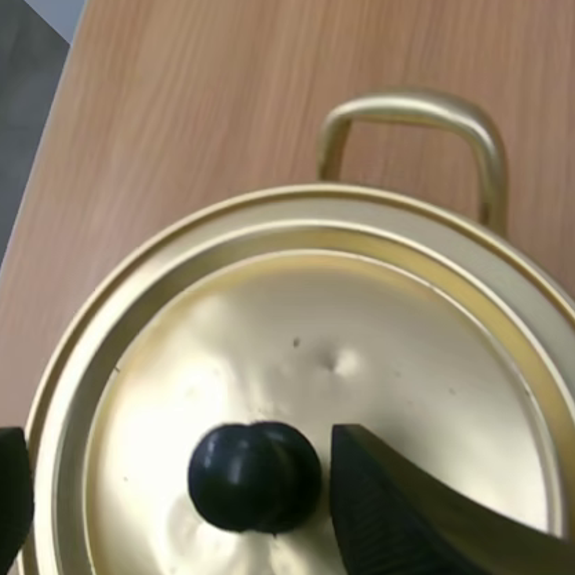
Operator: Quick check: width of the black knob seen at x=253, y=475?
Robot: 2 centimetres.
